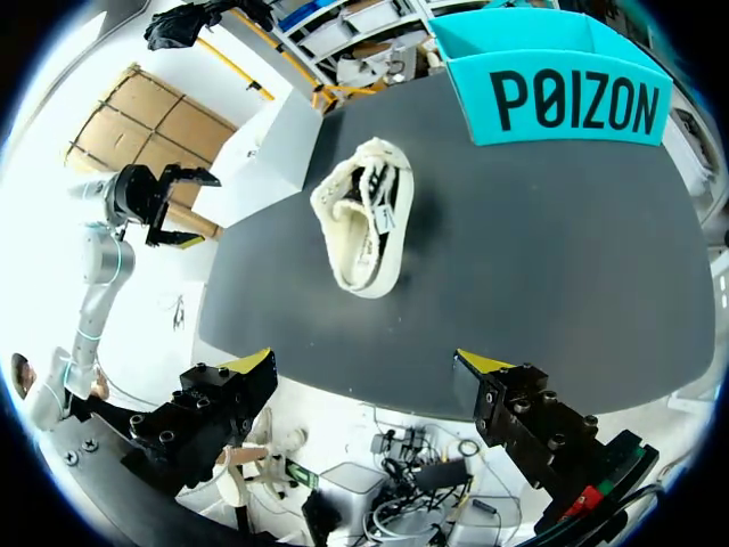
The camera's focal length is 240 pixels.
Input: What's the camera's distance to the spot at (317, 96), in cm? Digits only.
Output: 173.1
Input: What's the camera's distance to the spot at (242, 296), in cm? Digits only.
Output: 50.7
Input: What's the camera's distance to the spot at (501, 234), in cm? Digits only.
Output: 26.0
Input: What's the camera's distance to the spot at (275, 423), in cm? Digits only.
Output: 124.6
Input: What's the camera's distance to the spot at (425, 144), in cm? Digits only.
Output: 36.8
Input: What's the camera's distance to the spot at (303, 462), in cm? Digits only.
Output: 104.8
